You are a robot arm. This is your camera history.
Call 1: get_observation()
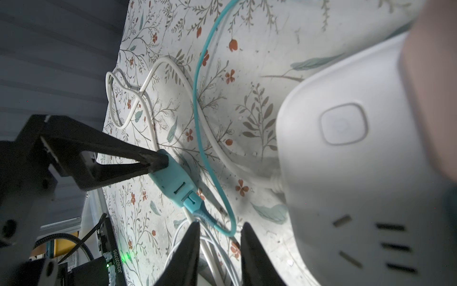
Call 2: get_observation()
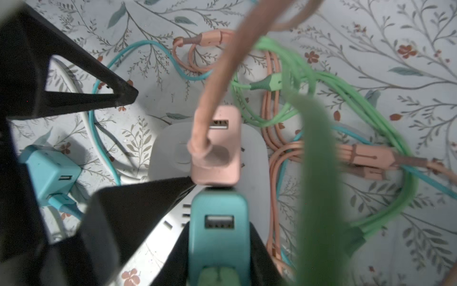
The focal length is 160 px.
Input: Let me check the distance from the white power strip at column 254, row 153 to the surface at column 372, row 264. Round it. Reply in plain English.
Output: Somewhere around 5 inches.
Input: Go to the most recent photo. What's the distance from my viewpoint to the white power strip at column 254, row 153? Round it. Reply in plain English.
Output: 5 inches.
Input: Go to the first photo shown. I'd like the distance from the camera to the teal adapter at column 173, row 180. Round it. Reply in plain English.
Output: 6 inches from the camera.
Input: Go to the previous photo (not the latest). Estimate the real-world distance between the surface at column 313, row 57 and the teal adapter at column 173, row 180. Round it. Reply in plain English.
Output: About 5 inches apart.
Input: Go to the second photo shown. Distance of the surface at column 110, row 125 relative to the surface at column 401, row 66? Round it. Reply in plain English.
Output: Straight line: 12 inches.
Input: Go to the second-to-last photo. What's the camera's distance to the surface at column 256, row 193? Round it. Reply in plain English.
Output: Around 5 inches.
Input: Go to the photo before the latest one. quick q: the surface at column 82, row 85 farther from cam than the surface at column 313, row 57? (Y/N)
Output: Y
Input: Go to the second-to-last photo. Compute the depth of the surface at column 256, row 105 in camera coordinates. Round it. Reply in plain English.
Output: That's 5 inches.
